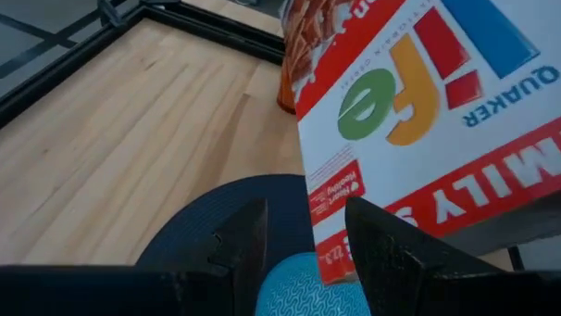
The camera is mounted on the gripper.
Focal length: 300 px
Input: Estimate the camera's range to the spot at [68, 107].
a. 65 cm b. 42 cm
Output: b.
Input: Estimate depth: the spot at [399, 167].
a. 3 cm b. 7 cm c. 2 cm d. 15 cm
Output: d.
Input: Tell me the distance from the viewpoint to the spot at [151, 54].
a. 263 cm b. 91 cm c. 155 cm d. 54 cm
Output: d.
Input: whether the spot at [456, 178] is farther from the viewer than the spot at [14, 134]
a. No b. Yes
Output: a.
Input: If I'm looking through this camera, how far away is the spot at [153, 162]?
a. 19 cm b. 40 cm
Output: b.
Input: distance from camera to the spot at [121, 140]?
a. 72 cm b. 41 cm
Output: b.
